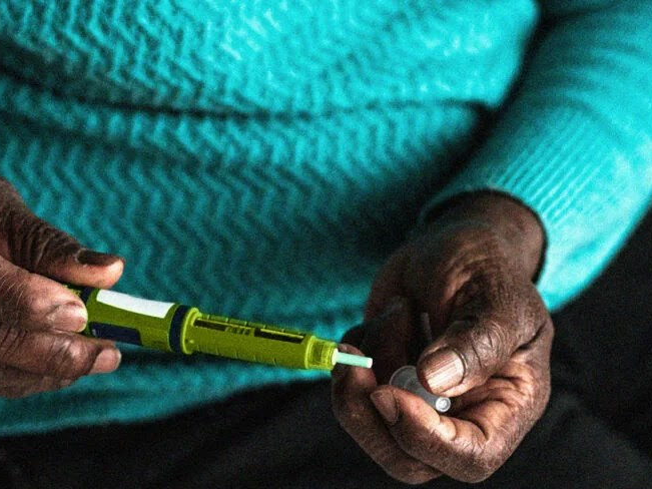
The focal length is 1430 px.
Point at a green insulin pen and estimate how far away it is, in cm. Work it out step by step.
Pixel: (203, 331)
Edges: (70, 289), (370, 364)
Span in pixels = sqrt((370 - 70)^2 + (364 - 289)^2) = 309 px
Physical span ≈ 12.0 cm
Depth = focal length * physical span / span in pixels = 1430 * 12.0 / 309 = 55.5 cm
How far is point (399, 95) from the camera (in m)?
0.684
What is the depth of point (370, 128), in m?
0.693
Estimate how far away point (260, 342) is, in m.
0.550
